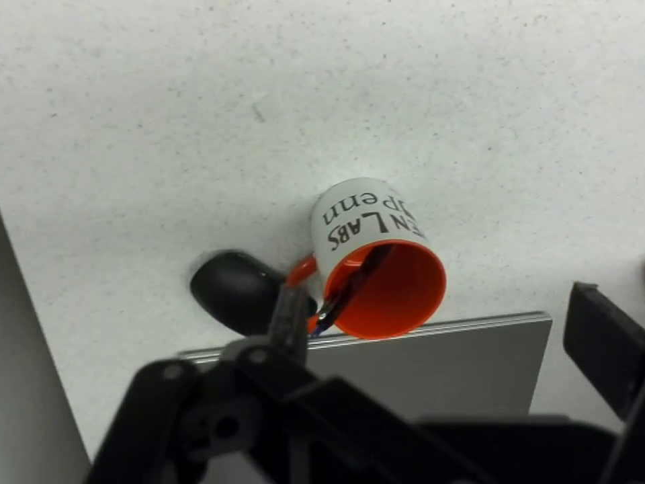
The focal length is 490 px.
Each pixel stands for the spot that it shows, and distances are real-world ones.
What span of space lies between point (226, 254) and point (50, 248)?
134mm

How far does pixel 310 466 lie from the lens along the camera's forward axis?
0.327ft

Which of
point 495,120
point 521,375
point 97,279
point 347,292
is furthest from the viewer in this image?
point 521,375

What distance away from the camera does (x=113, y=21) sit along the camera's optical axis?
0.316 meters

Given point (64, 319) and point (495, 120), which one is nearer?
point (495, 120)

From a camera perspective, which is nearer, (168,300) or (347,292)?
(347,292)

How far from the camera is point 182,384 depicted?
4.13 inches

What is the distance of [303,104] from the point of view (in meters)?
0.356

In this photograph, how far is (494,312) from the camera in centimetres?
48.1

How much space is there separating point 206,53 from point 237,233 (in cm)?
13.9

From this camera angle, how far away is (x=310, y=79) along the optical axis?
13.69 inches

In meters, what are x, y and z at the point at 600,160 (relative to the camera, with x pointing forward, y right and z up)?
(0.408, 0.234, 0.069)

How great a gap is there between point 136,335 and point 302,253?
0.165 m

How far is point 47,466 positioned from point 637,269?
67.4cm

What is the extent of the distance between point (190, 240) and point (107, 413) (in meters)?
0.212

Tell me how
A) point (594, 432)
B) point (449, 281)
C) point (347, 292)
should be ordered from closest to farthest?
point (594, 432) → point (347, 292) → point (449, 281)

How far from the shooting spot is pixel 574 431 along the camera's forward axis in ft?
0.299

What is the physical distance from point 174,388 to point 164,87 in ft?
0.927

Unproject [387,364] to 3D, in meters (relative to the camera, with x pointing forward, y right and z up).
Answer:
(0.476, 0.063, -0.119)

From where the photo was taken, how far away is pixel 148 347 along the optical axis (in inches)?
17.72

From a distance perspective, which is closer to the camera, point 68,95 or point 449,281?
point 68,95

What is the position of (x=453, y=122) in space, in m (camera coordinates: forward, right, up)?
(0.376, 0.101, 0.092)

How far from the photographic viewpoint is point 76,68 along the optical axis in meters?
0.327
